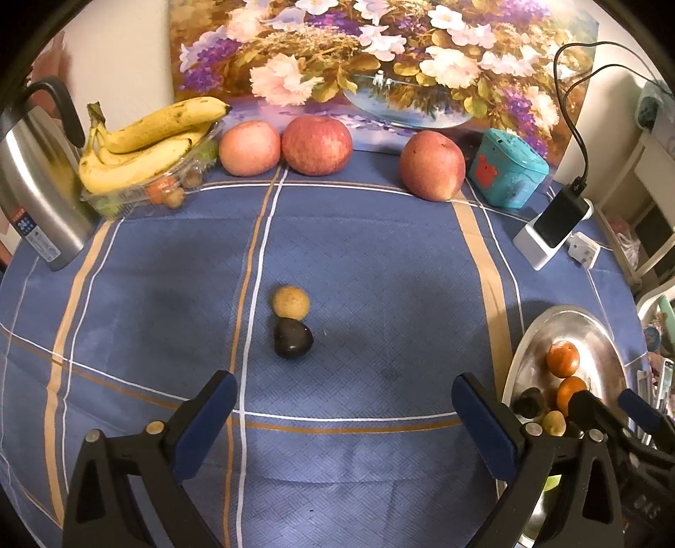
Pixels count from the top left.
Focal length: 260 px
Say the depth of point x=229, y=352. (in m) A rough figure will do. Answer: 0.17 meters
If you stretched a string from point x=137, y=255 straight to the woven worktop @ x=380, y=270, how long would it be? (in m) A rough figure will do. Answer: 0.24 meters
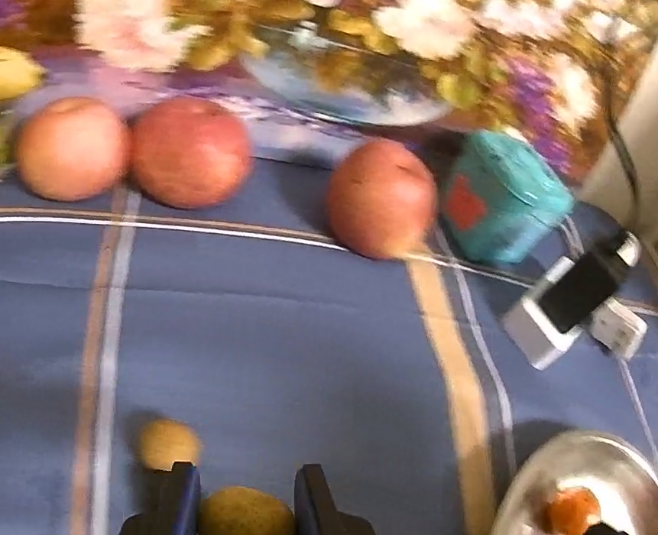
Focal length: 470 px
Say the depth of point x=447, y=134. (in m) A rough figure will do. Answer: 0.38 meters
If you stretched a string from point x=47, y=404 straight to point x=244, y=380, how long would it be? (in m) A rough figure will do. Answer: 0.10 meters
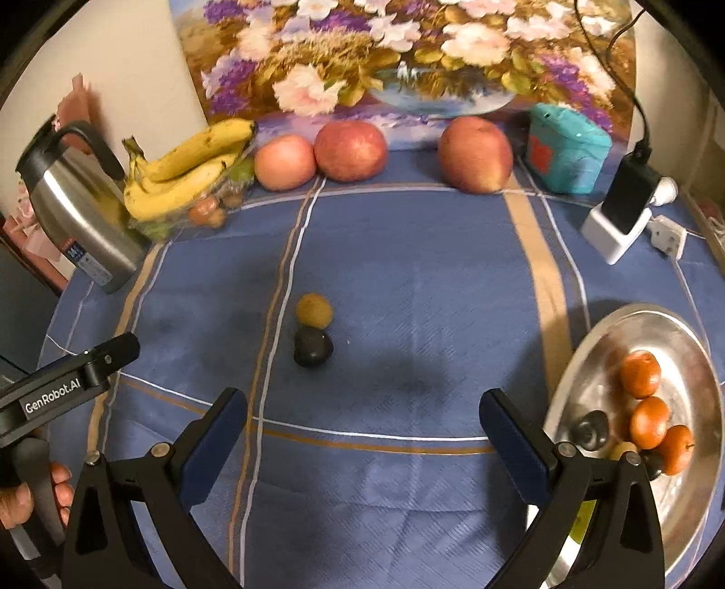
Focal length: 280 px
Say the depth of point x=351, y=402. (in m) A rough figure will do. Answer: 0.17 meters
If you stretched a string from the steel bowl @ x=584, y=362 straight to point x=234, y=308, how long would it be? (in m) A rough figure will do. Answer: 0.27 meters
